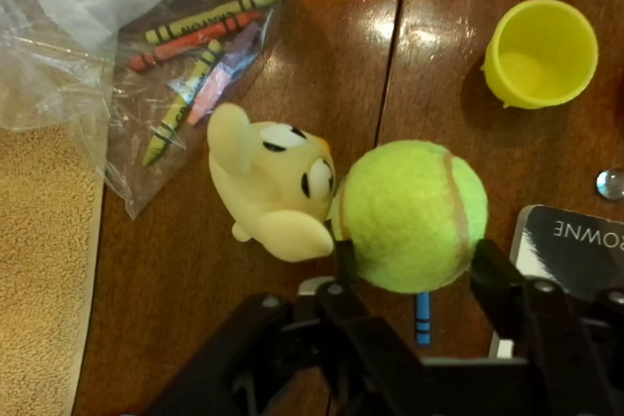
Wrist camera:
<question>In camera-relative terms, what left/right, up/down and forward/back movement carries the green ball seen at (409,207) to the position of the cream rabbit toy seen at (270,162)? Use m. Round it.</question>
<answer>left by 0.05 m; up by 0.02 m; forward by 0.02 m</answer>
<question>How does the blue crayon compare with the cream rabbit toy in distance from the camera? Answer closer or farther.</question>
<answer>farther</answer>
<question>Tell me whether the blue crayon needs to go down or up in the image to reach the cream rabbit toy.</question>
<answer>up</answer>
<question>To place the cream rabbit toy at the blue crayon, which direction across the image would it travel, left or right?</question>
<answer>right</answer>
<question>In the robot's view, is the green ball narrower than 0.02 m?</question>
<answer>no</answer>
